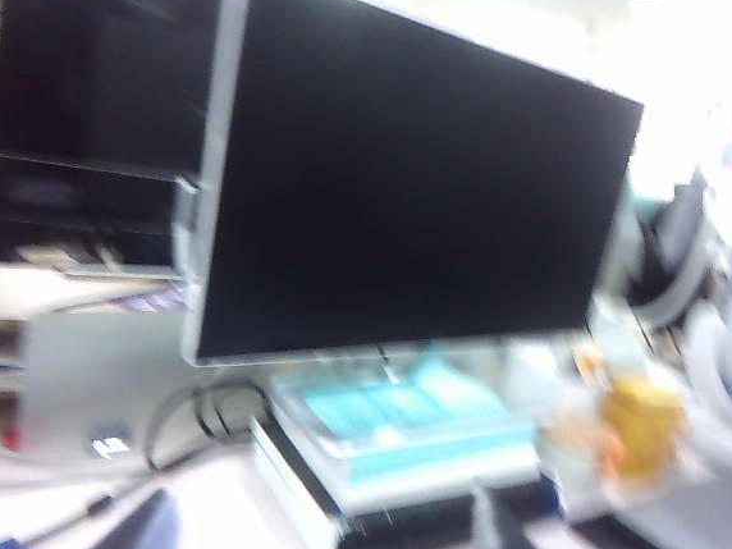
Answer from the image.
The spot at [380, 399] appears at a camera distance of twenty-five inches.
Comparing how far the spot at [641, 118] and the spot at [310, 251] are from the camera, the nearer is the spot at [310, 251].
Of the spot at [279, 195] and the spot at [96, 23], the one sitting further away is the spot at [96, 23].
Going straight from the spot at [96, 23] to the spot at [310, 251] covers fifteen inches.
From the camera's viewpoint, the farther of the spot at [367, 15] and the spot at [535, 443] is the spot at [535, 443].
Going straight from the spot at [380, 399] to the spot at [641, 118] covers eighteen inches.
